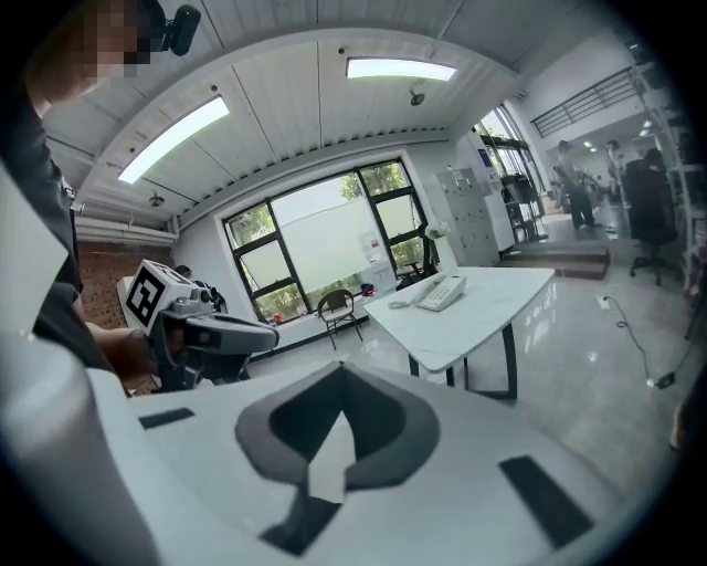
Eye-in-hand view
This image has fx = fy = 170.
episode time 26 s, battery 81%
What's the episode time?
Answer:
26 s
What's the camera depth reading for the point at [229, 231]?
Answer:
About 2.64 m
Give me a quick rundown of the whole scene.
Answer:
A fisheye view of a bright indoor workspace with a white corrugated ceiling, strip lights and a large dark-framed window. A white-topped table with dark legs stands in the middle of a shiny floor, with a folding chair by the window. A person on the left holds a device with a black-and-white marker on it, and more people are visible in the background on the right.
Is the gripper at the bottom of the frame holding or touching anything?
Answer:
No, nothing visible in it
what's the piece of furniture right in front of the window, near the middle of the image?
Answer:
A folding chair
Give the 3D distance separating the telephone seen at [442, 291] and the point at [348, 272].
Answer:
About 2.36 m
